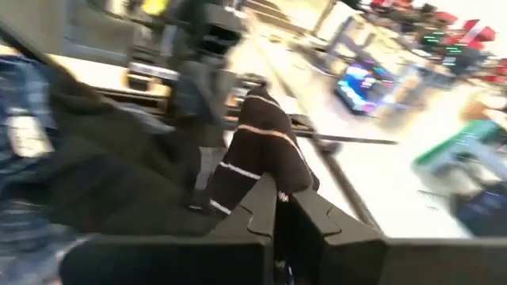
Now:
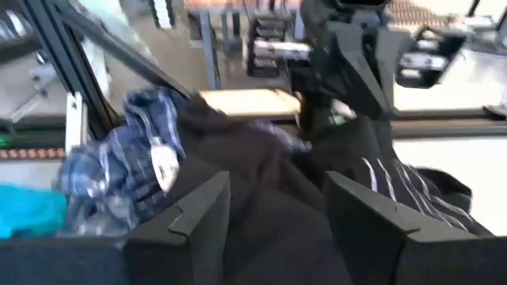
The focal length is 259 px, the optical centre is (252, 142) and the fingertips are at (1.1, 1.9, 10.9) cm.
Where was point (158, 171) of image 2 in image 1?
[14, 140]
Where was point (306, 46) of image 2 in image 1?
[173, 71]
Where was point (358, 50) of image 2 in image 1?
[205, 80]
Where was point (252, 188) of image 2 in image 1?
[124, 164]
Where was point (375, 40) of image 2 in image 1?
[216, 76]
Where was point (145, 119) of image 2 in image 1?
[2, 86]
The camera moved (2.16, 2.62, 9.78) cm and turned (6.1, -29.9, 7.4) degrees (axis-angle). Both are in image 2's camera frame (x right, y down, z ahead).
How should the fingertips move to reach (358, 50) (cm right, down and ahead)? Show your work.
In image 1: (205, 80)
Lens distortion: small
Without the rotation = (205, 80) rotated by (-6.1, 29.9, -7.4) degrees = (337, 105)
Shift in y = 105 - 50 = 55 px
Pixels from centre = 105 - 142 = -37 px
Depth = (focal length × move down - pixels from centre × move ahead) / shift = (259 × 2.62 - (-37) × 9.78) / 55 = (678.58 - (-361.86)) / 55 = 1040.44 / 55 = 18.9 cm
Right of the camera = (x - centre x) × depth / focal length = (358 - 252) × 18.9 / 259 = 7.7 cm
Down from the camera = (y - centre y) × depth / focal length = (50 - 142) × 18.9 / 259 = -6.7 cm
From the fingertips = (right, down, depth) - fingertips = (7.7, -6.7, 18.9) - (1.1, 1.9, 10.9) = (6.6, -8.6, 8.0) cm
Would closing now pinch that exact spot? no
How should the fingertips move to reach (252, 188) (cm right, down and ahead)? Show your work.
In image 1: (124, 164)
Lens distortion: small, but the parallax is too slight for a reliable depth
Depth ≈ 20.1 cm
Right of the camera = (x - centre x) × depth / focal length = (252 - 252) × 20.1 / 259 = 0.0 cm
Down from the camera = (y - centre y) × depth / focal length = (188 - 142) × 20.1 / 259 = 3.6 cm
From the fingertips = (right, down, depth) - fingertips = (0.0, 3.6, 20.1) - (1.1, 1.9, 10.9) = (-1.1, 1.7, 9.2) cm
Would closing now pinch that exact spot? no
